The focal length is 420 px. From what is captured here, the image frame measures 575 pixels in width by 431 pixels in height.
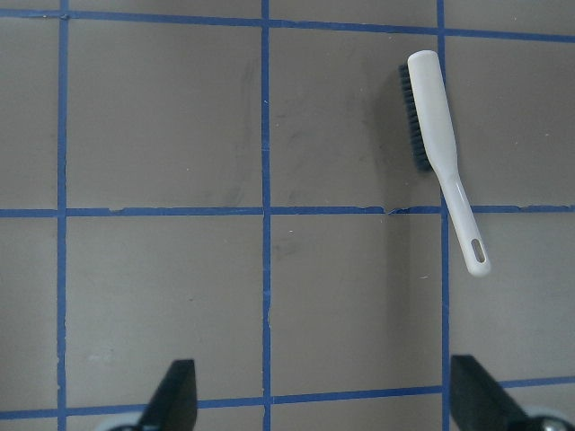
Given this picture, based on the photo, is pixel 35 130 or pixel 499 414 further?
pixel 35 130

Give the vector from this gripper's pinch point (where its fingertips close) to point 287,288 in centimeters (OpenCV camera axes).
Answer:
(-1.8, 3.7, 36.9)

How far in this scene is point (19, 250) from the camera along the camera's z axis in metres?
0.490

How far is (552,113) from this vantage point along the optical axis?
0.575 meters

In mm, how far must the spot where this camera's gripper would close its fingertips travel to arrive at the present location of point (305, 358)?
392

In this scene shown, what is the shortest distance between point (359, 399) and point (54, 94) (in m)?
0.537

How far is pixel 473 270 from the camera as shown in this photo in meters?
0.471

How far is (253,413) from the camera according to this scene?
1.712 ft

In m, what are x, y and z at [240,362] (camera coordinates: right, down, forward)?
(-0.066, 0.188, 0.521)

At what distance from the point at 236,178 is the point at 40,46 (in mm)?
281

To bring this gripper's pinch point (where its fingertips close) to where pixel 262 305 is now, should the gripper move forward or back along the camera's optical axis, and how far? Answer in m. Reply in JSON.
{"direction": "forward", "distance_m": 0.365}

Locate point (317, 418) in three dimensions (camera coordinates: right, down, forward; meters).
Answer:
(0.032, 0.265, 0.532)

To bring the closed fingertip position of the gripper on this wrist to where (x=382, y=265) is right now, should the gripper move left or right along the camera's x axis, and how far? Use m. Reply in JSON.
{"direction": "right", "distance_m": 0.107}

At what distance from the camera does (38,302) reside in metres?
0.493

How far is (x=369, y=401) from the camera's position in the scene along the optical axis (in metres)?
0.541

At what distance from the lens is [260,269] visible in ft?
1.722

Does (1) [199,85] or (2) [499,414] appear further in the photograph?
(1) [199,85]

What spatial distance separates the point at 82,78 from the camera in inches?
19.72

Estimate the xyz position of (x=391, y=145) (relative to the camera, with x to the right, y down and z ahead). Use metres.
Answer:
(0.130, -0.088, 0.547)

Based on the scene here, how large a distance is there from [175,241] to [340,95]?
28.1 centimetres

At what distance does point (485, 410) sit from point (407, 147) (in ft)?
1.523

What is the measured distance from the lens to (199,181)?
517 mm

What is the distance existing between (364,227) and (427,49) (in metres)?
0.253

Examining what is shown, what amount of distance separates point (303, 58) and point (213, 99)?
0.416ft
